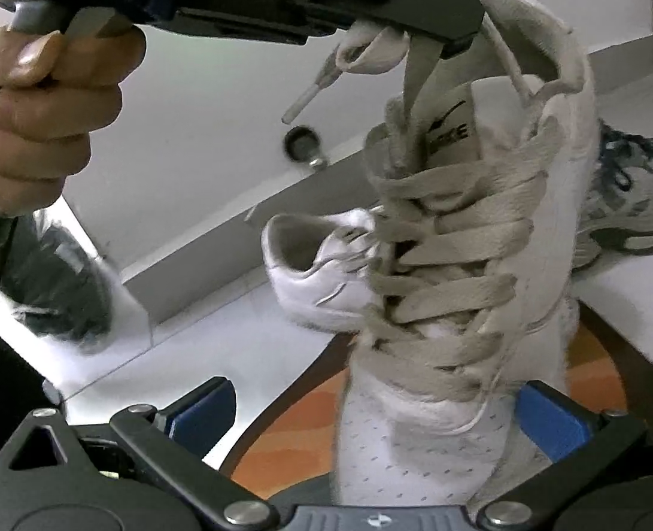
Operator: Please tell me whether point (531, 486) or point (273, 488) is farther from the camera. Reply in plain English.
Robot: Point (273, 488) is the farther one.
Operator: For the log: distance between point (301, 157) and point (188, 80)? Reply in plain English.
Robot: ~15.5 cm
Operator: How long would a straight line from point (178, 459) to point (531, 486) be? Reply in plain English.
Robot: I get 6.0 cm.
Operator: how far away is point (358, 78) from the camera in this shot
Reply in plain English.
Robot: Close to 46.0 cm.
Operator: Guess how far point (178, 459) is from the lens. Reply in plain English.
Robot: Its depth is about 7.1 cm.
Operator: From where this photo was taken, how far away is point (152, 481)? Reply in plain English.
Robot: It's roughly 7.0 cm from the lens.
Operator: How far are point (358, 78) and point (273, 488) from each other? Reply in plain English.
Robot: I'd say 41.9 cm.
Operator: i need the depth for point (188, 80)
Reply in plain English.
Robot: I'd say 41.1 cm.
